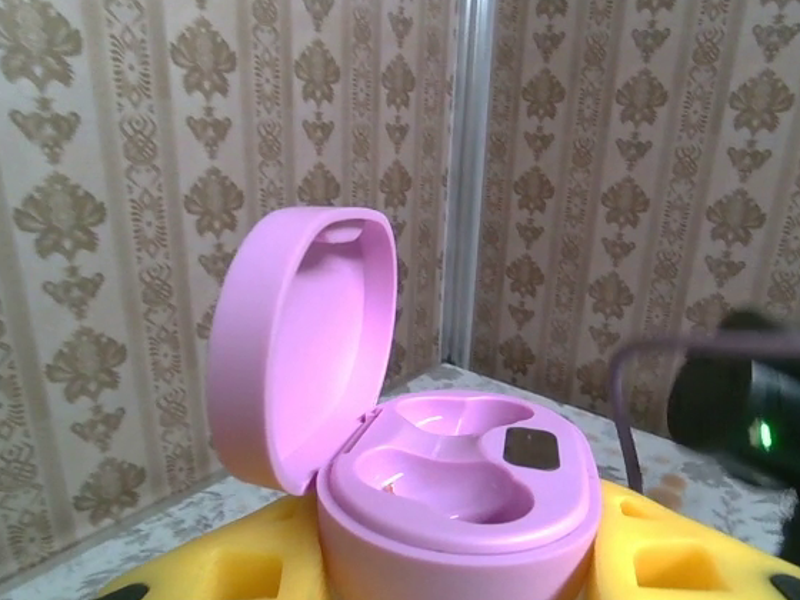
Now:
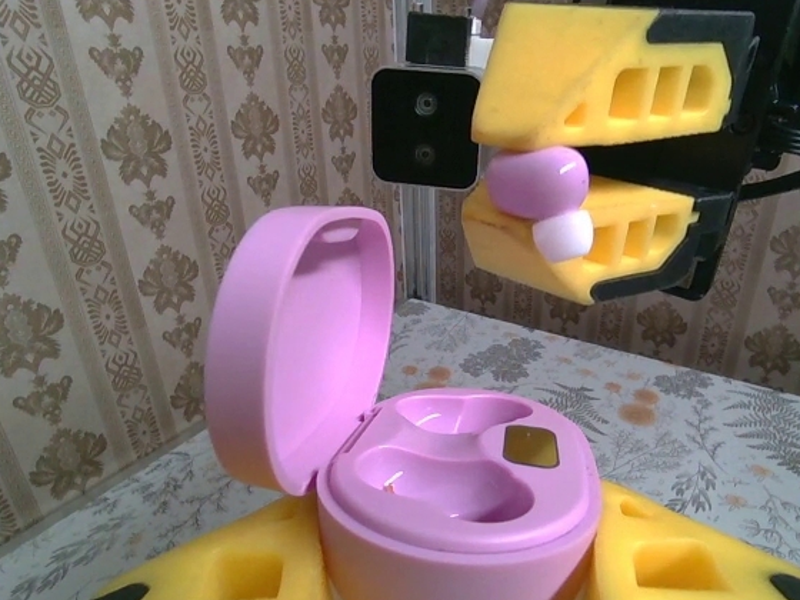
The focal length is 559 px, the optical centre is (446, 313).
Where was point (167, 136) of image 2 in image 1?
[241, 195]
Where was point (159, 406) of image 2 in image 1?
[198, 445]
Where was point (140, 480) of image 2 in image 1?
[173, 516]
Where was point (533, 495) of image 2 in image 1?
on the gripper
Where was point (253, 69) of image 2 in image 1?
[323, 141]
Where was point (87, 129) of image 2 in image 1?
[174, 185]
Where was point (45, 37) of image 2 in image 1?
[153, 107]
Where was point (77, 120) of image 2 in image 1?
[167, 177]
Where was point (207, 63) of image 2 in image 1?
[284, 134]
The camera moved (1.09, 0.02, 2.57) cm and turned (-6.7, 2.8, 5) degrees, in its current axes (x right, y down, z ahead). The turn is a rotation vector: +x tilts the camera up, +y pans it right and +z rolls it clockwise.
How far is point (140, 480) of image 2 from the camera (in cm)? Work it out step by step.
Match in image 1: (173, 516)
Lens distortion: small
Corrected for the turn = (173, 516) rotated by (6.7, -2.8, -5) degrees = (165, 472)
Disparity in x = 165 - 140 = 25 px
Pixels from centre = 165 - 446 = -281 px
Depth = (focal length * move right - pixels from centre * move ahead) / disparity = (559 * 1.09 - (-281) * 2.57) / 25 = (609.31 - (-722.17)) / 25 = 1331.48 / 25 = 53.3 cm
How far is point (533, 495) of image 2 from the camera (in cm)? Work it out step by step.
Match in image 1: it moves with the camera, so can't triangulate
Estimated depth ≈ 7.0 cm
